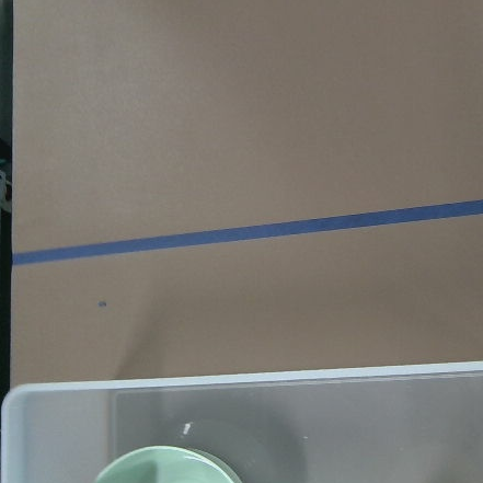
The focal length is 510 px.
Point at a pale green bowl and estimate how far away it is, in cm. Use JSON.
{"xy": [157, 475], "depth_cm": 36.5}
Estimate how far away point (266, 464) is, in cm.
35.5
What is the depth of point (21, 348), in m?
0.40
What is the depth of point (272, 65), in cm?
40.3
